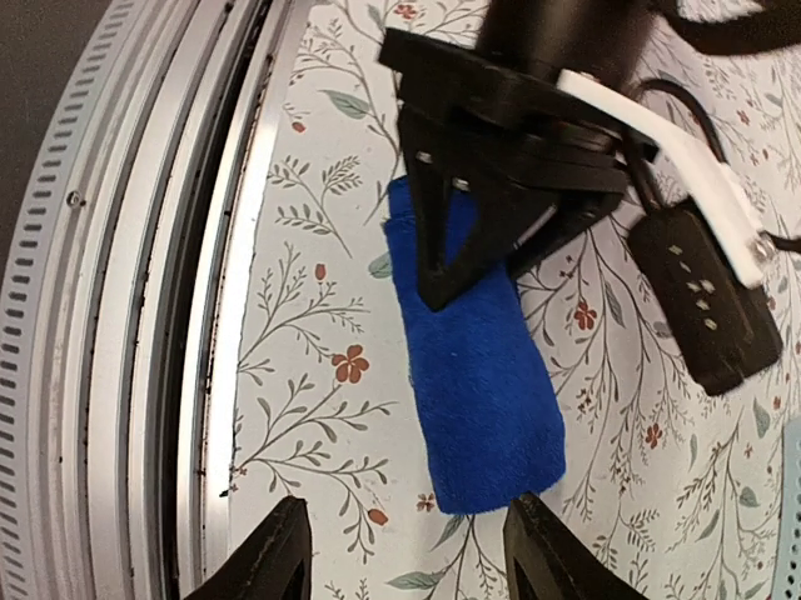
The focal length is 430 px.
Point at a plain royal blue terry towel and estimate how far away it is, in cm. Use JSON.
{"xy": [488, 409], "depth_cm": 15.3}
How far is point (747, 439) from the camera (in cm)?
22.6
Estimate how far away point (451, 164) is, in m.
0.14
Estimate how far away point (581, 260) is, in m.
0.23
